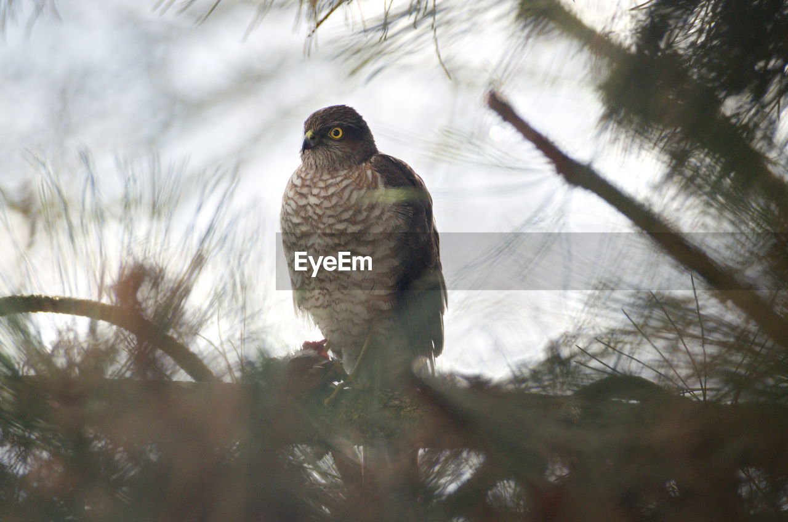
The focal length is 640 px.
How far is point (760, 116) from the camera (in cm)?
22.3
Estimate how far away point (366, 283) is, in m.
0.451
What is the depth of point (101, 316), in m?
0.220
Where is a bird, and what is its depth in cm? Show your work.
Position in the image: (373, 230)
Endpoints: (325, 107), (399, 377)
Apparent size = √((399 - 325)² + (377 - 107)²) = 280 px
Actual size ≈ 20.0 cm
Distance = focal length × actual size / apparent size = 640 × 20.0 / 280 = 45.7 cm
